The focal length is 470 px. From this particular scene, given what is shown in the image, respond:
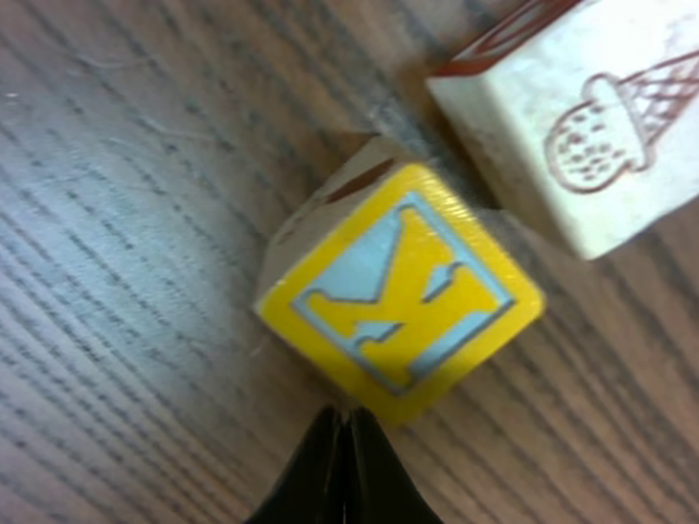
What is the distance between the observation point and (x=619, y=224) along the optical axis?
6.2 centimetres

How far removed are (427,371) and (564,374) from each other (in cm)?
5.4

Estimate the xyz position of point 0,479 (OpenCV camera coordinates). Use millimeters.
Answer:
(-81, 50, 107)

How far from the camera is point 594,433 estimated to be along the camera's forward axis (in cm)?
11.4

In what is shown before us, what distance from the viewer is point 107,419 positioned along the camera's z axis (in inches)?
4.07

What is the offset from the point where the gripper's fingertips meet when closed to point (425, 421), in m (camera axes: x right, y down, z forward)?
(0.019, 0.002, 0.014)

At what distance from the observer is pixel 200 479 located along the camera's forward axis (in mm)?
111

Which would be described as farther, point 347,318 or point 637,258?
point 637,258

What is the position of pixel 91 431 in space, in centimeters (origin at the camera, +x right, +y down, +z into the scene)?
(-5.8, 3.8, 10.4)

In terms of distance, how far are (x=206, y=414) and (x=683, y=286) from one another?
10.7 cm

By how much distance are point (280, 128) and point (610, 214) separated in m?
0.05

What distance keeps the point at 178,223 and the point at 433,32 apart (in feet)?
0.19

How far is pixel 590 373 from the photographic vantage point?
10.7cm

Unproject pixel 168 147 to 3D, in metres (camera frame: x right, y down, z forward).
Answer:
(-0.032, -0.020, 0.084)

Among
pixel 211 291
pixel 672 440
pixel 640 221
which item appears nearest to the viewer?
pixel 640 221

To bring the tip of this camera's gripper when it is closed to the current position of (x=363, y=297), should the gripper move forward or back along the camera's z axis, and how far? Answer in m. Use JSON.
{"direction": "back", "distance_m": 0.031}

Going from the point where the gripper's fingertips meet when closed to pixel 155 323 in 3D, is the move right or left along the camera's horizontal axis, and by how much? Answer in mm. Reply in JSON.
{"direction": "left", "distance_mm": 38}

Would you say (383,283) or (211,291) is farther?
(211,291)

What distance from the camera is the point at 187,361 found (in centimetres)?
10.0

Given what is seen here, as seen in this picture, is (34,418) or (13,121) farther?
(34,418)

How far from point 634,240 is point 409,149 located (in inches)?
1.98

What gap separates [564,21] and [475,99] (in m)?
0.01

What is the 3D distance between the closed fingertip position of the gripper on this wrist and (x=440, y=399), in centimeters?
2.6

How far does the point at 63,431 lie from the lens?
0.341 feet

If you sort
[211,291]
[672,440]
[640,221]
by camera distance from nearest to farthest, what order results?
[640,221]
[211,291]
[672,440]

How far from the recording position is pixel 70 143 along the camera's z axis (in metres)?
0.08

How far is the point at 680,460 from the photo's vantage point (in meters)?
0.12
